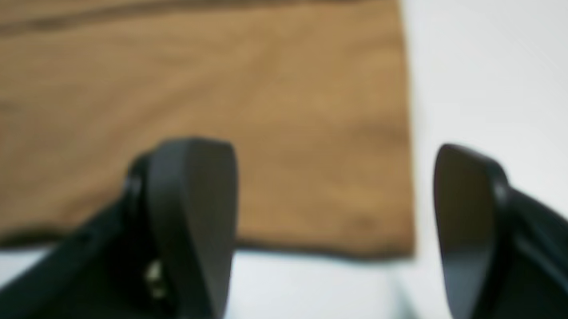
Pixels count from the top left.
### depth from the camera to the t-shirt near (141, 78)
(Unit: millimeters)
249 millimeters

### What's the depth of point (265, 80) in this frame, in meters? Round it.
0.23 meters

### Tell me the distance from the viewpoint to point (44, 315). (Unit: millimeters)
64 millimeters

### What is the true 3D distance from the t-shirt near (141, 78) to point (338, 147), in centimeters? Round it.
12 centimeters

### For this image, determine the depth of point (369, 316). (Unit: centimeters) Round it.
15 centimeters

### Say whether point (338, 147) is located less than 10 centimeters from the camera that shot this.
No

